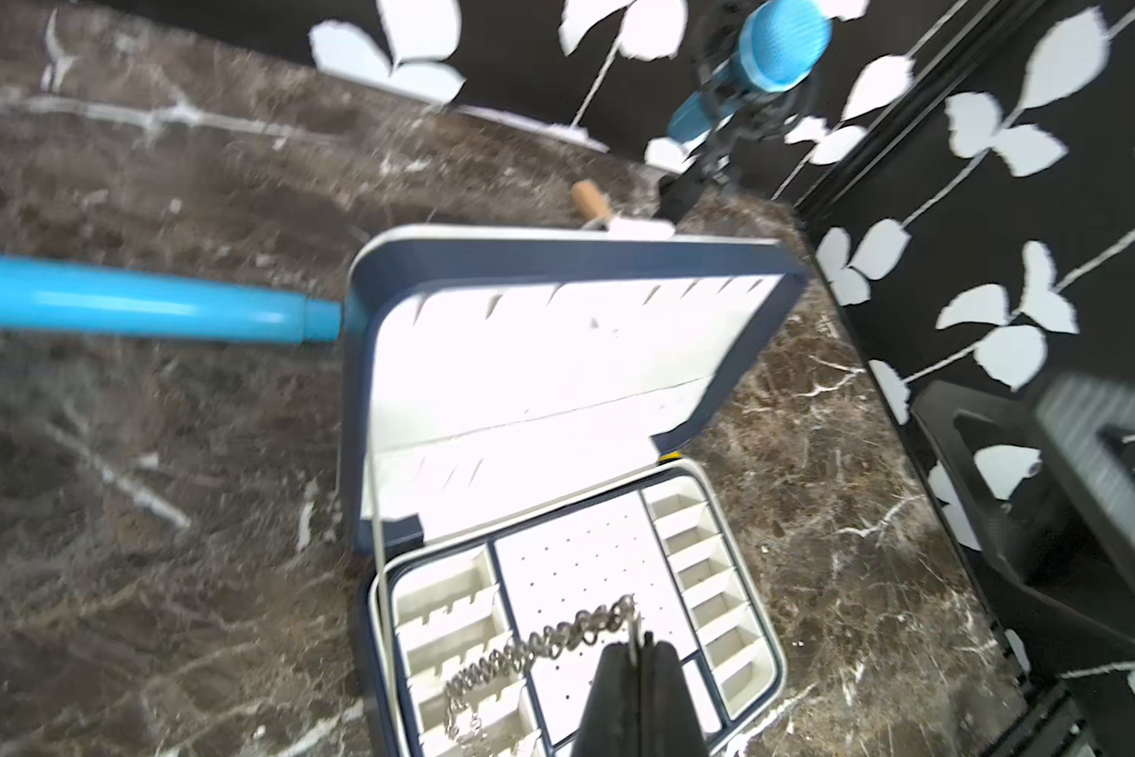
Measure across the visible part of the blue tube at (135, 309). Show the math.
Real span ≈ 3.4 cm
Edges: (133, 336), (138, 273)
Span in pixels = √((138 − 133)² + (336 − 273)²) = 63 px
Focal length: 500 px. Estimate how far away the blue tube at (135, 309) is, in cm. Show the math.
Distance from the camera = focal length × real span ÷ span in pixels = 500 × 3.4 ÷ 63 = 27.0 cm
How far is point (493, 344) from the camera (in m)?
0.205
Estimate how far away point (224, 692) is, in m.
0.250
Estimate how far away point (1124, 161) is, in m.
0.572
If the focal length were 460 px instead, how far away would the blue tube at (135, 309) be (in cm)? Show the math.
Distance from the camera = focal length × real span ÷ span in pixels = 460 × 3.4 ÷ 63 = 24.8 cm
